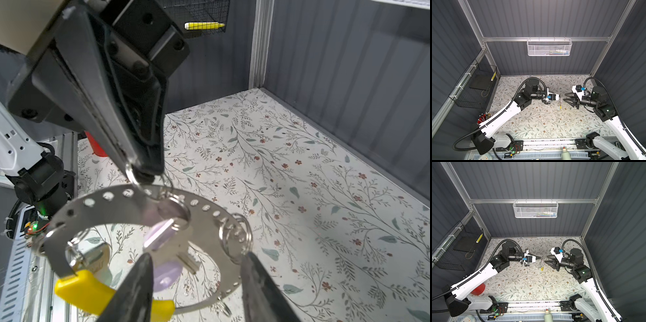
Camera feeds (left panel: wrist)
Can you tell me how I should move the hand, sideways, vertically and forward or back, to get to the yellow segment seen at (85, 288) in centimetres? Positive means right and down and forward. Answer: -5.3, 2.0, 0.4
